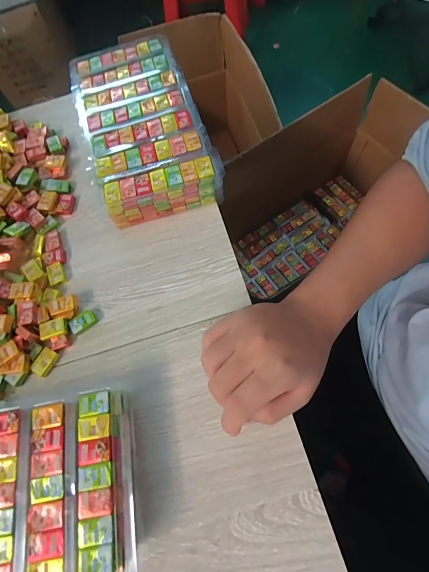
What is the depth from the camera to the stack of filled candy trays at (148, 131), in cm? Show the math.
Opposite edges: (119, 45), (173, 214)
Actual size across the view ≈ 22.7 cm
Size in the image = √((173 - 119)² + (214 - 45)²) = 177 px
Focal length ≈ 300 px
Distance = focal length × actual size / size in the image = 300 × 22.7 / 177 = 38.5 cm
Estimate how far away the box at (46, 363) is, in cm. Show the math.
Opposite edges: (53, 350), (35, 375)
Actual size across the view ≈ 3.1 cm
Size in the image = √((53 - 35)² + (375 - 350)²) = 31 px
Distance = focal length × actual size / size in the image = 300 × 3.1 / 31 = 30.0 cm
